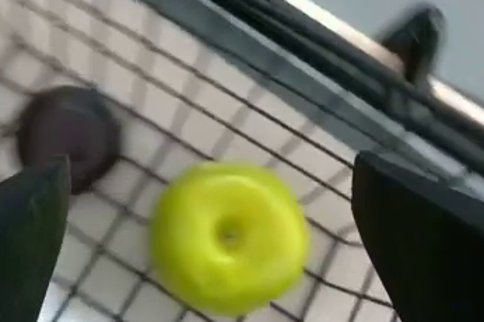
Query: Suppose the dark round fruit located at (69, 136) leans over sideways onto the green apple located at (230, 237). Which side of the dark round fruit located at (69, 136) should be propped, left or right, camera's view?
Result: right
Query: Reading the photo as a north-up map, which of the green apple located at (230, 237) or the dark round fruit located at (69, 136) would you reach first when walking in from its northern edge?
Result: the dark round fruit
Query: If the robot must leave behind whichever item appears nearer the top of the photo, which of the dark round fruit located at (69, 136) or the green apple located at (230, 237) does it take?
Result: the green apple
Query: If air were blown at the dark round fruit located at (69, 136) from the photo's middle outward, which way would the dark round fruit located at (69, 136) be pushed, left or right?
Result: left
